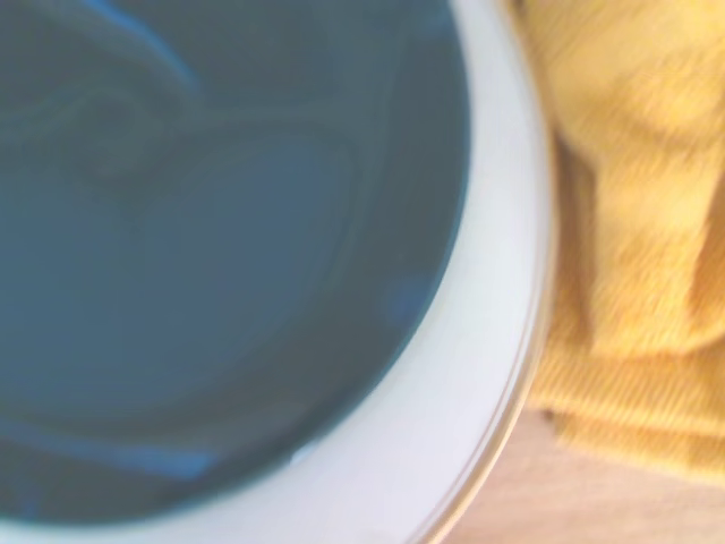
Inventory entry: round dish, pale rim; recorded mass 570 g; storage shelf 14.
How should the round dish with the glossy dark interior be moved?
It should be gripped gently and kept level, in case the glossy dark area is liquid that could spill.
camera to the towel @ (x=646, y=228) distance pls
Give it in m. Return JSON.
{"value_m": 0.190}
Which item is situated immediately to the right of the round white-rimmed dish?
A yellow cloth with a textured weave is situated to the right of the dish.
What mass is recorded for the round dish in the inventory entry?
The recorded mass of the round dish is 570 g.
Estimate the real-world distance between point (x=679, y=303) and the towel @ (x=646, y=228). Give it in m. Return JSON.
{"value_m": 0.023}
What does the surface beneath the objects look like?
The surface is light brown and resembles wood.
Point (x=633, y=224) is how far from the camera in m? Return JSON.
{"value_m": 0.190}
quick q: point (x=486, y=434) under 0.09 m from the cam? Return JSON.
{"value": false}
